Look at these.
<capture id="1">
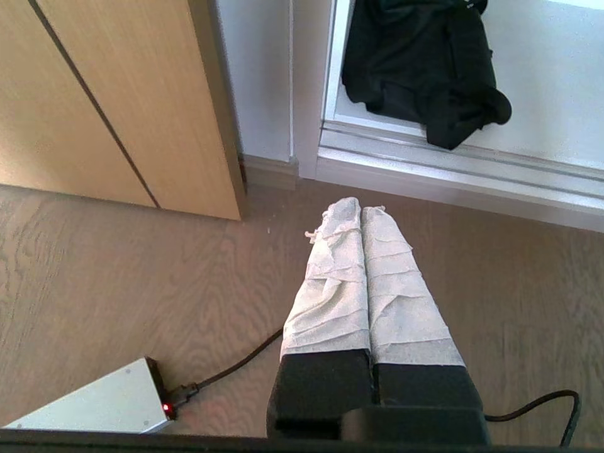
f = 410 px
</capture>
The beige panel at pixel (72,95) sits 52 cm from the camera.
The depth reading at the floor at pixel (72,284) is 74 cm.
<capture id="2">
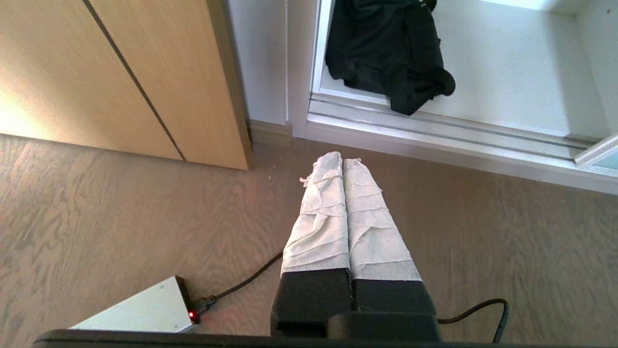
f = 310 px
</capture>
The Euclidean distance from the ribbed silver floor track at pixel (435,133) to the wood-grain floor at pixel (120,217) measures 79 cm.
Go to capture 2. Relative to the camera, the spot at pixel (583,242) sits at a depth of 77 cm.
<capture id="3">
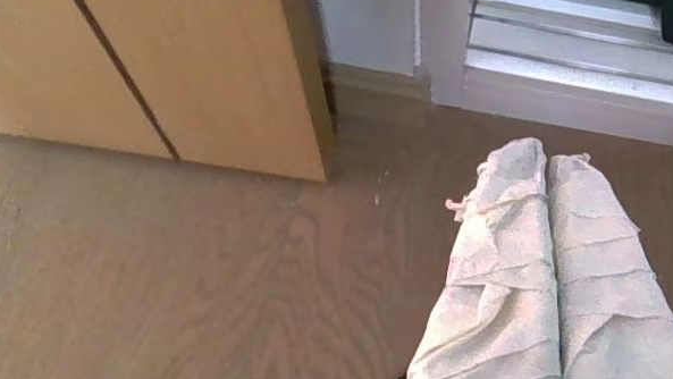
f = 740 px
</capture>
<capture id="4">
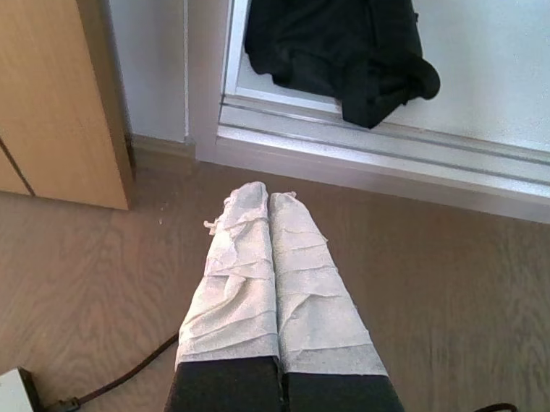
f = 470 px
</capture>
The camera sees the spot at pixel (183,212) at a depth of 78 cm.
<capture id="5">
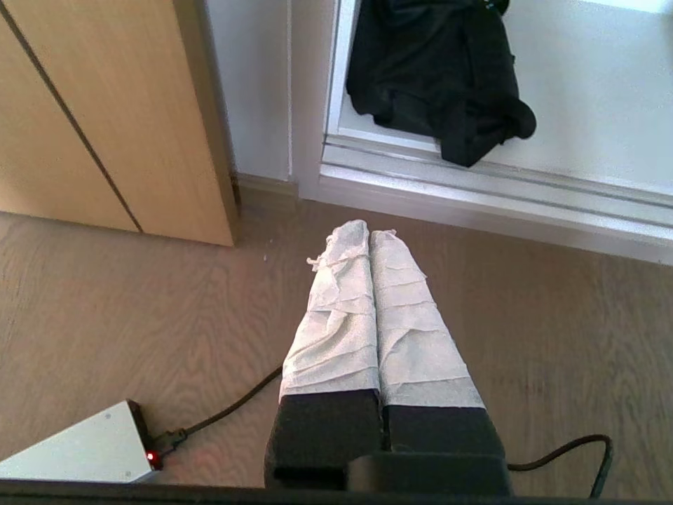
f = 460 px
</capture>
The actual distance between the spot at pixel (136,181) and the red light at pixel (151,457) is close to 37 cm.
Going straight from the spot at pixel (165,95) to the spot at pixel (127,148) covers 12 cm.
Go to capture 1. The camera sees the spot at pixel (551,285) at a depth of 76 cm.
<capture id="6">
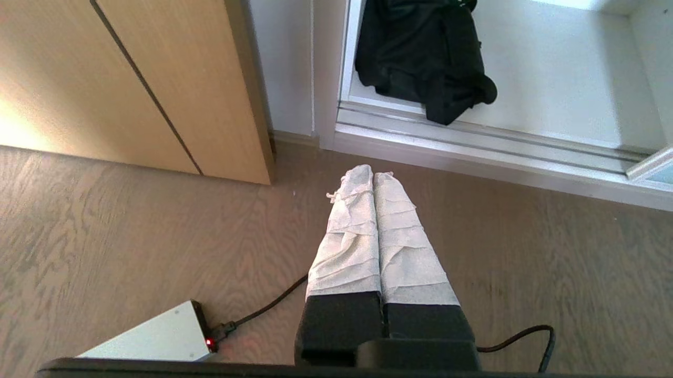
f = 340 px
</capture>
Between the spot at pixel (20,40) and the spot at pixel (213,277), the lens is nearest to the spot at pixel (20,40).
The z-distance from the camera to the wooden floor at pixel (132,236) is 72 cm.
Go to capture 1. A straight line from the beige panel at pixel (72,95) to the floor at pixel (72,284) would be 37 cm long.
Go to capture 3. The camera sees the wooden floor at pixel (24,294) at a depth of 79 cm.
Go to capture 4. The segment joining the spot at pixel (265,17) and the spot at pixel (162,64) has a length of 23 cm.
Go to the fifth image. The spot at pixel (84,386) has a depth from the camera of 66 cm.
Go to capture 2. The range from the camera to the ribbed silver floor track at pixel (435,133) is 79 cm.
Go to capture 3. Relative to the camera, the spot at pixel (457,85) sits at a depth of 80 cm.
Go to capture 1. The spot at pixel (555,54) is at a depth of 90 cm.
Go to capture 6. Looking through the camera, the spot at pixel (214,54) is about 43 cm away.
